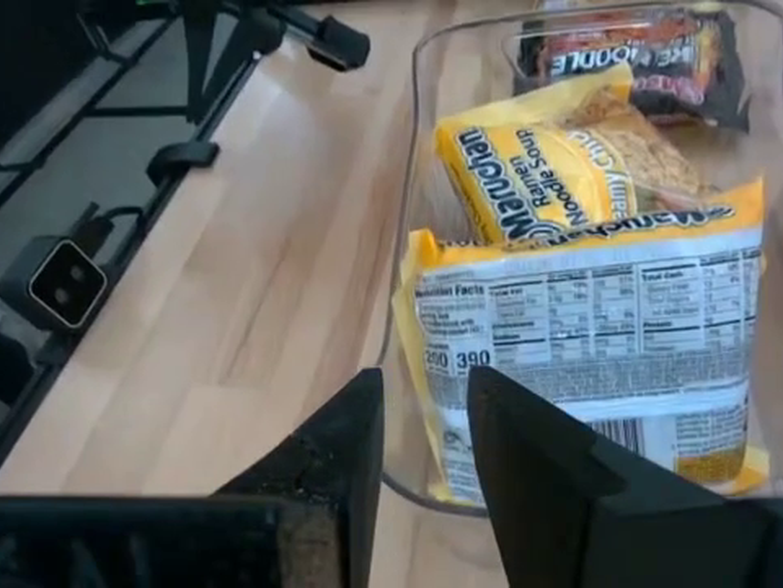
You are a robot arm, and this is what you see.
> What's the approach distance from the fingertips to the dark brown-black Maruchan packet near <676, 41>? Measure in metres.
About 0.310m.
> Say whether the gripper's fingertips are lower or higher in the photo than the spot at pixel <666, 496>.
Higher.
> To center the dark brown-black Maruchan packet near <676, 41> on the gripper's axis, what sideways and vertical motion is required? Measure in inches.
7.9in to the right, then 3.7in up.
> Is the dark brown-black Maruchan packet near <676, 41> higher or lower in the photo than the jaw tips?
Higher.
